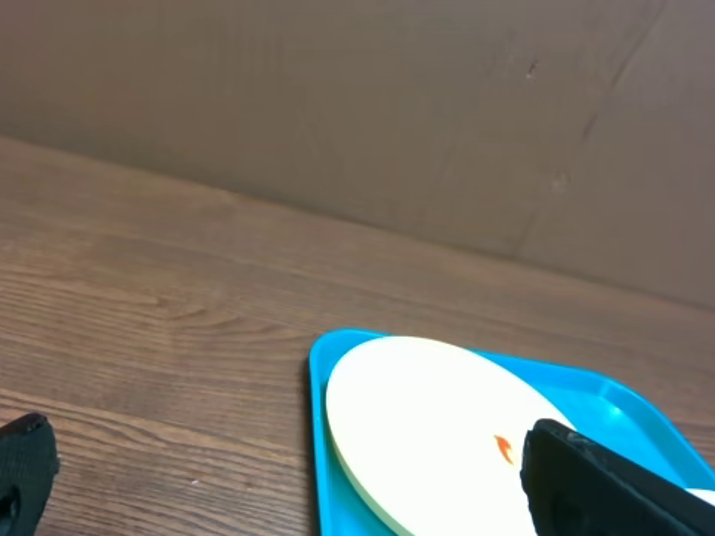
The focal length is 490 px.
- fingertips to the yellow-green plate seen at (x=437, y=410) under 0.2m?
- no
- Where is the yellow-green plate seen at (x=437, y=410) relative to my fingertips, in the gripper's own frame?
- right by 0.107m, down by 0.172m, forward by 0.197m
